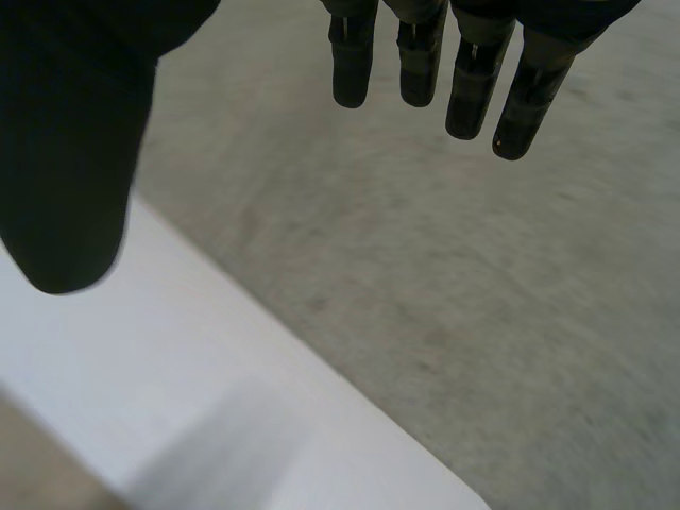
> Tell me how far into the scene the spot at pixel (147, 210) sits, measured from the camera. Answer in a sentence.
From where the picture was taken, the spot at pixel (147, 210) is about 29.8in away.
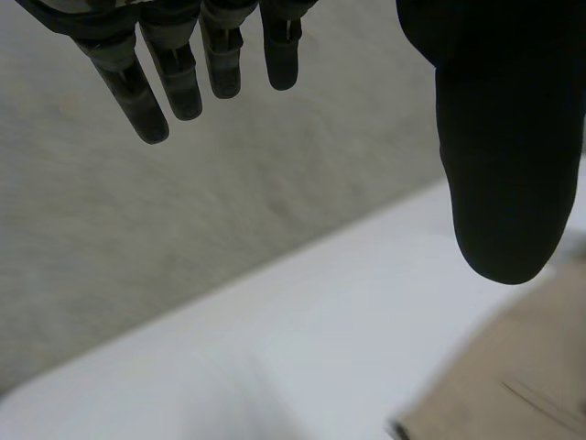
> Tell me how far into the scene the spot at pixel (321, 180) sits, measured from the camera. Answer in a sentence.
From where the picture was taken, the spot at pixel (321, 180) is about 30.5in away.
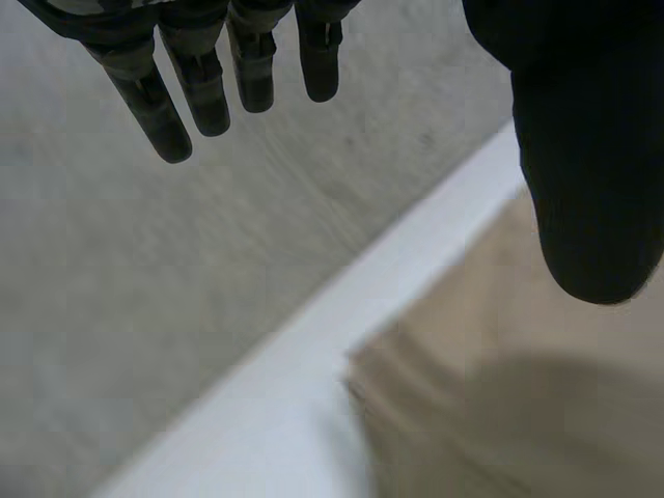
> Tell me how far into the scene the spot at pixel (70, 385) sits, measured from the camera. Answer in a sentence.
From where the picture was taken, the spot at pixel (70, 385) is about 19.7in away.
